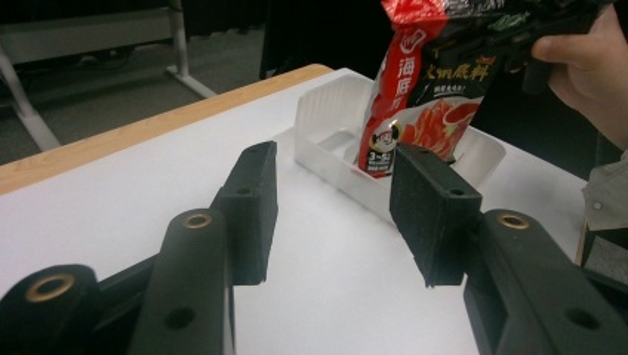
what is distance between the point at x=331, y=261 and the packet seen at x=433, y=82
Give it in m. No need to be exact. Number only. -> 0.22
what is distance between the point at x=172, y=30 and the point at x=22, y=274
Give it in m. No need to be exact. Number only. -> 1.75
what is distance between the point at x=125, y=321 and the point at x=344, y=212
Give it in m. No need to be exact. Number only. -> 0.34
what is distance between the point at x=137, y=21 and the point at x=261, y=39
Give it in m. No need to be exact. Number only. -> 1.21
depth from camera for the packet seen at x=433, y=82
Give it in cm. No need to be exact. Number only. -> 34
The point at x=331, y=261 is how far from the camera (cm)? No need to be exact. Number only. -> 34
